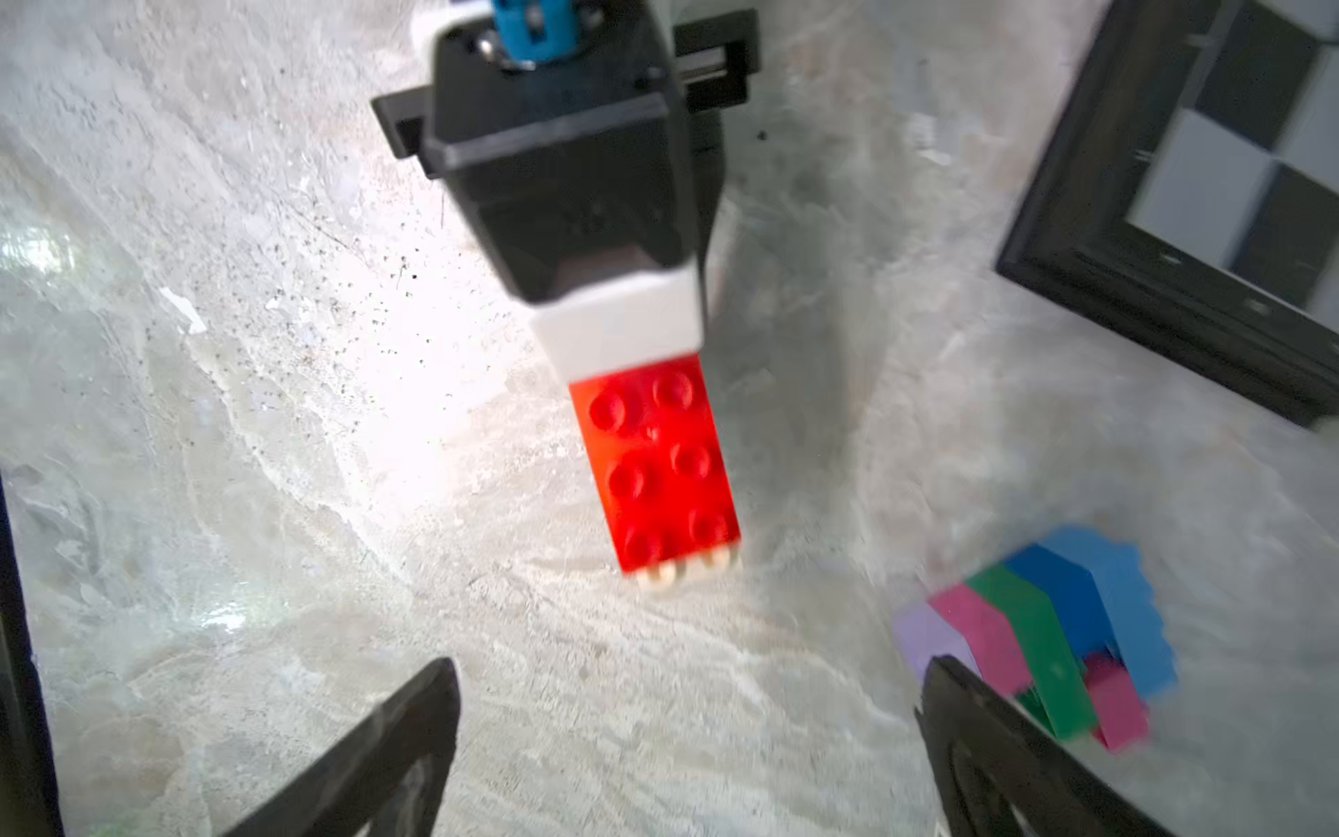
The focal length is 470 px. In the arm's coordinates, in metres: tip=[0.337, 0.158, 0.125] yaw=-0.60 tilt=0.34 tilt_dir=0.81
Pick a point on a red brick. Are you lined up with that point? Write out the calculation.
Red brick: at (663, 472)
Going straight down, the gripper lands at: (676, 571)
Error right in the image ≈ -0.004 m
Error up in the image ≈ 0.029 m
Image right, in the arm's axes = (cos(yaw), sin(yaw)) = (cos(-0.60), sin(-0.60)) = (0.825, -0.565)
Image up, in the arm's axes = (-sin(yaw), cos(yaw)) = (0.565, 0.825)
Move = error right × image right + error up × image up = -0.004 × (0.825, -0.565) + 0.029 × (0.565, 0.825) = (0.013, 0.026) m
Goal = tip + move = (0.337, 0.158) + (0.013, 0.026) = (0.350, 0.184) m
Length of the move = √(0.013² + 0.026²) = 0.029 m
Lined up (within 0.02 m)? 0.029 ≥ 0.02, so no
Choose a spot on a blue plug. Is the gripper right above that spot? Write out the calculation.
Blue plug: at (532, 30)
Going straight down, the gripper lands at: (676, 571)
Error right in the image ≈ -0.024 m
Error up in the image ≈ 0.104 m
Image right, in the arm's axes = (cos(yaw), sin(yaw)) = (cos(-0.60), sin(-0.60)) = (0.825, -0.565)
Image up, in the arm's axes = (-sin(yaw), cos(yaw)) = (0.565, 0.825)
Move = error right × image right + error up × image up = -0.024 × (0.825, -0.565) + 0.104 × (0.565, 0.825) = (0.039, 0.099) m
Goal = tip + move = (0.337, 0.158) + (0.039, 0.099) = (0.376, 0.257) m
Length of the move = √(0.039² + 0.099²) = 0.106 m
Lined up (within 0.02 m)? 0.106 ≥ 0.02, so no
